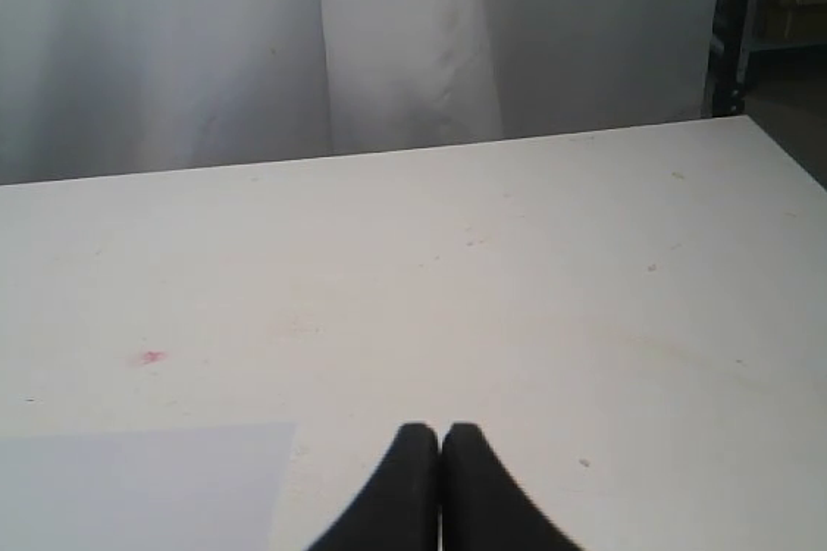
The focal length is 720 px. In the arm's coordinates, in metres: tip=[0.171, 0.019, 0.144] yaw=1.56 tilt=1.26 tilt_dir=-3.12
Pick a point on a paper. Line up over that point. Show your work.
Paper: at (105, 544)
Going straight down, the gripper lands: below the picture
Gap right in the picture ~ -0.158 m
Gap up in the picture ~ 0.122 m
Picture right, in the arm's axes = (cos(yaw), sin(yaw)) = (cos(1.56), sin(1.56)) = (0.011, 1.000)
Picture up, in the arm's axes = (-sin(yaw), cos(yaw)) = (-1.000, 0.011)
Move = gap right * picture right + gap up * picture up = -0.158 * (0.011, 1.000) + 0.122 * (-1.000, 0.011) = (-0.124, -0.157) m
Target = tip + move = (0.171, 0.019) + (-0.124, -0.157) = (0.047, -0.138) m
Length of the move = sqrt((-0.124)**2 + (-0.157)**2) = 0.200 m
Lined up already (within 0.02 m)? 0.200 >= 0.02, so no
